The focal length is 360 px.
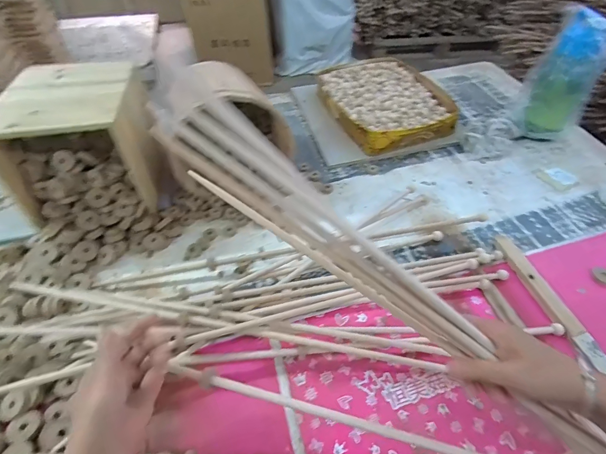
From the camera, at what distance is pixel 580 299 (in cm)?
55.4

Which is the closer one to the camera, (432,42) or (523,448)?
(523,448)

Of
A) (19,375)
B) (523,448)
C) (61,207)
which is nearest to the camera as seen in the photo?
(523,448)

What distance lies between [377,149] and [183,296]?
1.726 feet

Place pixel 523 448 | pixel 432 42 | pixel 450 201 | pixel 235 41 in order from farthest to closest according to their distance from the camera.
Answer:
pixel 432 42, pixel 235 41, pixel 450 201, pixel 523 448

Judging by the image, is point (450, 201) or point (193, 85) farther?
point (450, 201)

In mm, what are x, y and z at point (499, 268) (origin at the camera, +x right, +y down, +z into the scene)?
(363, 77, 625)

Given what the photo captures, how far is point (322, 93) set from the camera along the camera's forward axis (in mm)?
976

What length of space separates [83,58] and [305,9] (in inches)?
54.53

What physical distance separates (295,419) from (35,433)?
319 millimetres

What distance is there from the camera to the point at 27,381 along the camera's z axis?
0.48 m

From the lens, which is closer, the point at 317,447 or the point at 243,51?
the point at 317,447

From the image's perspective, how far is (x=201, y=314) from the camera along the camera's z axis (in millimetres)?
522

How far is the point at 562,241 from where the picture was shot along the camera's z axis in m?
0.65

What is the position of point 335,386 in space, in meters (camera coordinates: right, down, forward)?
(0.048, 0.228, 0.507)

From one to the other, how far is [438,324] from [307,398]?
23.9 centimetres

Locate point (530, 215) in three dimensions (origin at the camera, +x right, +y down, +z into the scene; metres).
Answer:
(0.469, -0.024, 0.691)

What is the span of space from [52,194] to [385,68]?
0.88 m

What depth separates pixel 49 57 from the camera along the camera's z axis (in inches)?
57.07

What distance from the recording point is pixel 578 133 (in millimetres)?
808

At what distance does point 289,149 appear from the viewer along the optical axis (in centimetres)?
73.5

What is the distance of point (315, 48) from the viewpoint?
220.1 cm

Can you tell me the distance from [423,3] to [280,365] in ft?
8.21
